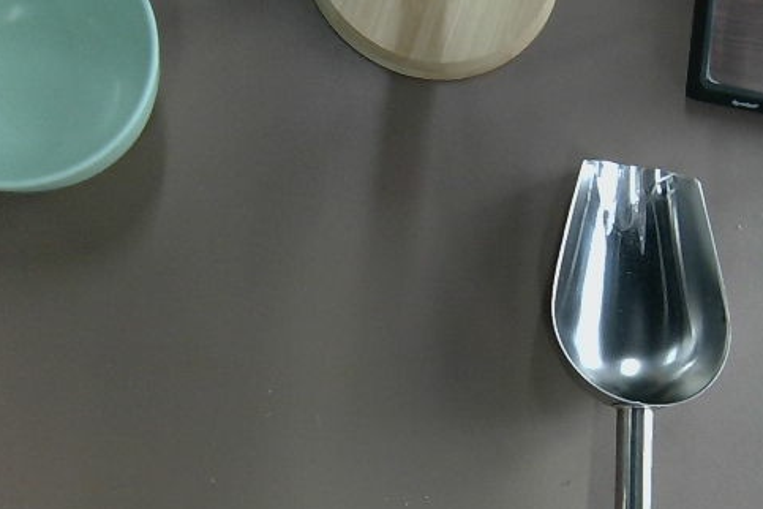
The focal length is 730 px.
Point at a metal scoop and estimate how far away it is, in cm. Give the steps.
Location: (640, 318)
Edge pixels: (587, 385), (724, 361)
Size in pixels = √((724 - 587)² + (385 - 361)²) = 139 px
Actual size ≈ 7.2 cm
Distance = focal length × actual size / size in pixels = 730 × 7.2 / 139 = 37.8 cm
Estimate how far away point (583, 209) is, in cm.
40.1
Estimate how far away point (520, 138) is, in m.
0.42
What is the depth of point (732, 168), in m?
0.44
